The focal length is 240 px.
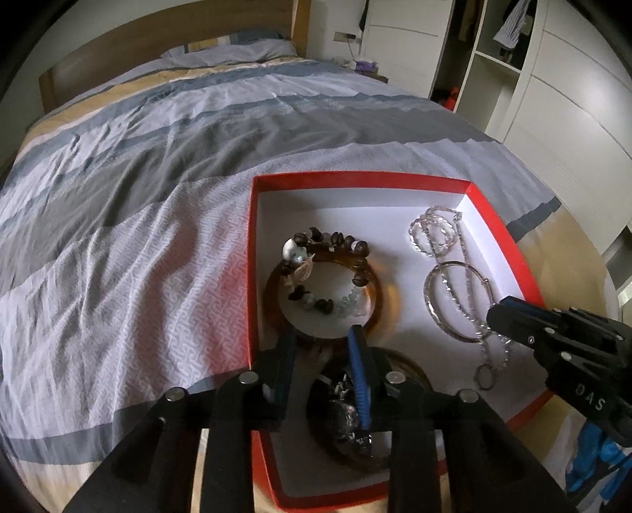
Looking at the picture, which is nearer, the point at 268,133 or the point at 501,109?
the point at 268,133

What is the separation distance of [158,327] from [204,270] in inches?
2.08

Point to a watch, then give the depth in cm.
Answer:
(350, 418), 10.9 cm

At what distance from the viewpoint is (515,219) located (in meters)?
0.226

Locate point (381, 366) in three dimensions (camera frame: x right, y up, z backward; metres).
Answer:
(0.023, -0.037, -0.086)

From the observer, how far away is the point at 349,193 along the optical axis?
193 mm

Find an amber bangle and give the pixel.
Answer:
(377, 294)

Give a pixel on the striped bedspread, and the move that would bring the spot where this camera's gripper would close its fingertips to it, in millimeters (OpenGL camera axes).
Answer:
(138, 197), offset (-192, 110, -66)

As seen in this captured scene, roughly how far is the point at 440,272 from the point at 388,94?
0.551 metres

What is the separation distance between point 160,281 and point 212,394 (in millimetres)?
110

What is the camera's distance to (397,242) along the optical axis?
0.191 metres

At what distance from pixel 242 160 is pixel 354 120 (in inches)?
8.06

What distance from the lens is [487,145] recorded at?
364mm

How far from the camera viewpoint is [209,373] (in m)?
0.115

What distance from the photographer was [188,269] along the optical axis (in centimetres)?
15.7

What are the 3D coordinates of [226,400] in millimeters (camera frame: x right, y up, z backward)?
(-29, -41, -64)

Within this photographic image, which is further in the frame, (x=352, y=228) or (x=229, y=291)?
(x=352, y=228)

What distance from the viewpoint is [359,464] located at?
10.0 cm

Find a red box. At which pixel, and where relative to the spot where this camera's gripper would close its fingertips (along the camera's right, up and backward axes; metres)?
[493, 232], offset (0.158, 0.068, -0.049)

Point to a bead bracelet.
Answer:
(335, 240)

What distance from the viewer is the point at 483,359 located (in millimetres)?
141

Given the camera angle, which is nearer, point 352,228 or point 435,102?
point 352,228
